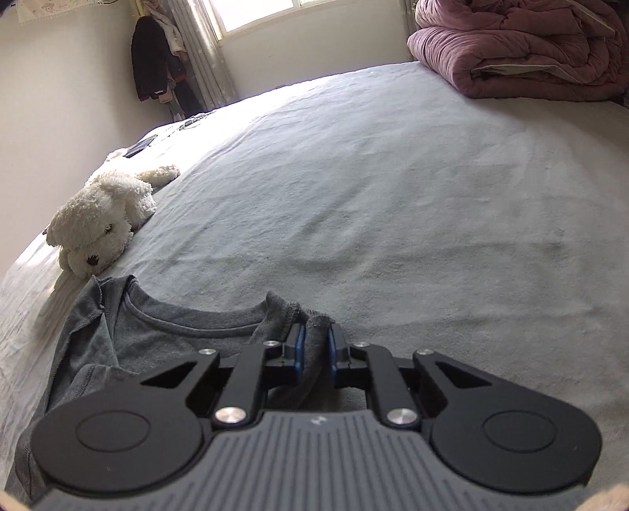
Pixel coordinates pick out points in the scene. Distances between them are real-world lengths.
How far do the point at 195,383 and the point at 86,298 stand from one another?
25.5 cm

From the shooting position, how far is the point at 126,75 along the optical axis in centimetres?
165.0

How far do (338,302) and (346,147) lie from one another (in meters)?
0.259

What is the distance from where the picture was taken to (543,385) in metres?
0.103

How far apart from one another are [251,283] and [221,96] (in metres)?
2.368

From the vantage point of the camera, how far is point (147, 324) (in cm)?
22.1

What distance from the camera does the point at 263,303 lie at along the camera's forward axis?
199 mm

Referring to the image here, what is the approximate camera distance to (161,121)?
2.095 m

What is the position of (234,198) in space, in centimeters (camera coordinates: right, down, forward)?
(-10.2, -7.9, 35.3)

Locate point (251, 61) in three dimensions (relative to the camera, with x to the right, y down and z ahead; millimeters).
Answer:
(-517, -1594, 1906)

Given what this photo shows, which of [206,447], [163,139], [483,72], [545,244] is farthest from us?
[163,139]

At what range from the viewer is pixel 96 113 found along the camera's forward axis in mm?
1489

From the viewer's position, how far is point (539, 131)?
0.918 feet

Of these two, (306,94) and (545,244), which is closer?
(545,244)

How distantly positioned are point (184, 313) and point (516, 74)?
0.655 metres

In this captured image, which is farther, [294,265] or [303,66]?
[303,66]

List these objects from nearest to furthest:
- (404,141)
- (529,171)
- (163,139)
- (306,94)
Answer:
(529,171)
(404,141)
(306,94)
(163,139)

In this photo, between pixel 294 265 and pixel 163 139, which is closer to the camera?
pixel 294 265

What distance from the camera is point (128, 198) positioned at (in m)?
0.351

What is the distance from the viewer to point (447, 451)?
4.2 centimetres

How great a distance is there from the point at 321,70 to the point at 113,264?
83.57 inches

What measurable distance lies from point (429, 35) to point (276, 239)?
71.8 centimetres

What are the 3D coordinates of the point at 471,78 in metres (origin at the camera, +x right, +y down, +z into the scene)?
(0.298, -0.348, 0.420)
